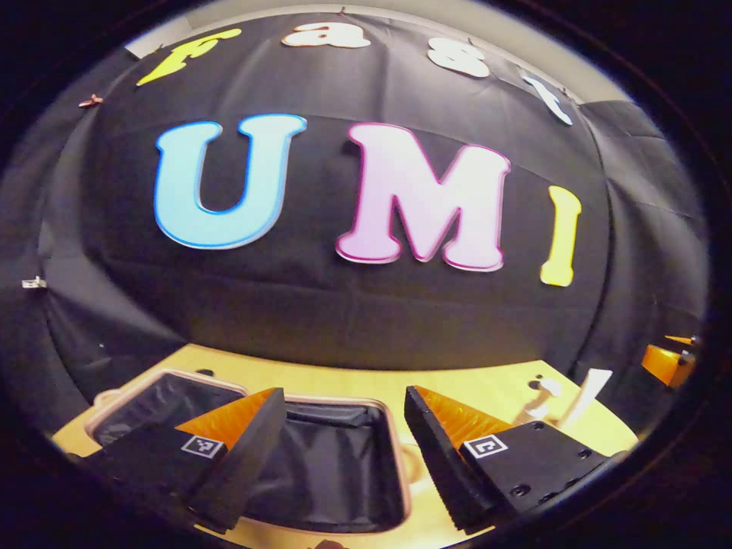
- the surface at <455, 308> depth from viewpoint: 50 centimetres
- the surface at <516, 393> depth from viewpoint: 49 centimetres
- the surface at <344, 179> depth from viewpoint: 41 centimetres
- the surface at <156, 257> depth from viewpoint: 41 centimetres
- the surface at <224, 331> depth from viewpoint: 51 centimetres
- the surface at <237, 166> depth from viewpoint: 38 centimetres
